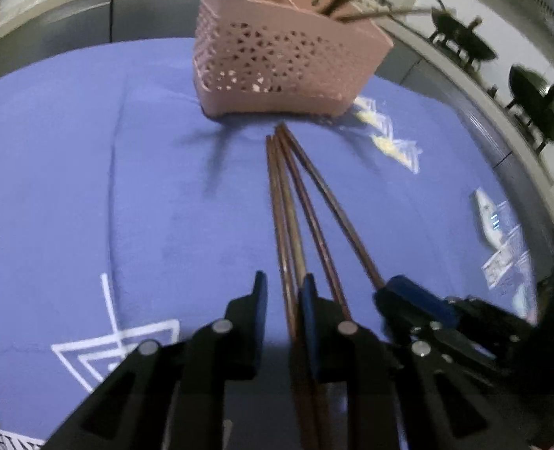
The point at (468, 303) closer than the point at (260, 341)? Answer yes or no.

No

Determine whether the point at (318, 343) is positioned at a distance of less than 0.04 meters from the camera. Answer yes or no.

No

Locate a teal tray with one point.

I don't see the teal tray anywhere in the frame.

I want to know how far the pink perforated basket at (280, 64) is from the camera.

0.152 meters

